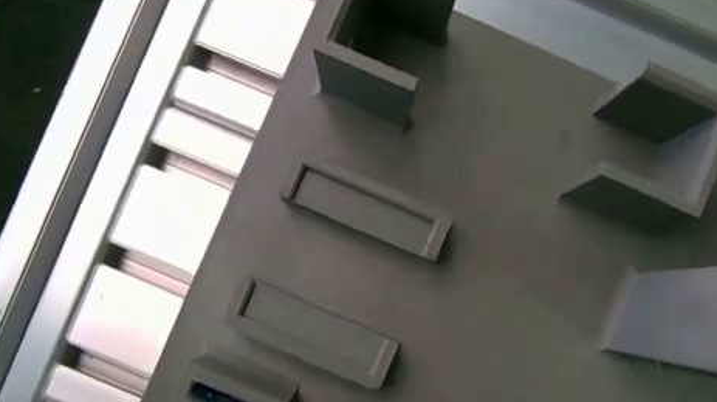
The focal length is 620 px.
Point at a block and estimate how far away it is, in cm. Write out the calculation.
Location: (363, 204)
Opposite edges: (293, 176), (444, 239)
Size in pixels = sqrt((444 - 293)^2 + (239 - 176)^2) = 164 px
Real size ≈ 5.5 cm
Distance from the camera = focal length * real size / size in pixels = 620 * 5.5 / 164 = 20.8 cm
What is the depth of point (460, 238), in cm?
21.9
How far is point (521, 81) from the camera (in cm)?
22.1
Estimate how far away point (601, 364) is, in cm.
22.0
